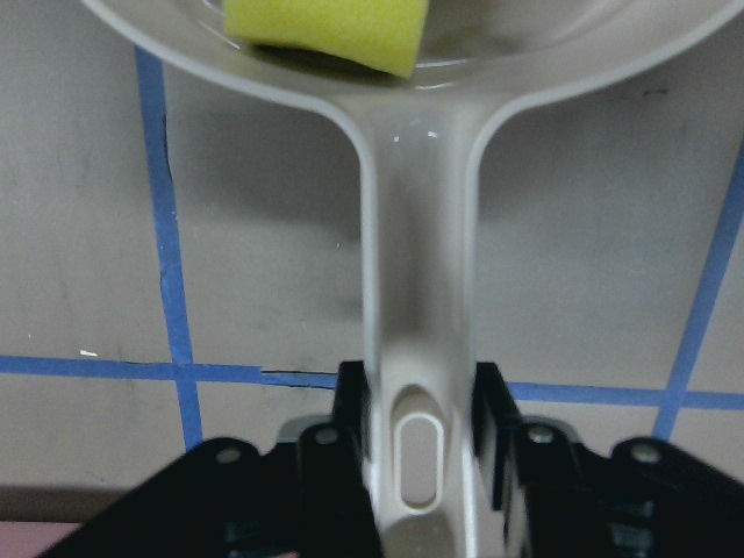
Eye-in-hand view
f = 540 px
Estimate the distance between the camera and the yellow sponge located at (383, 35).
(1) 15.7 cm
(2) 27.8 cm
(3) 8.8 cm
(1)
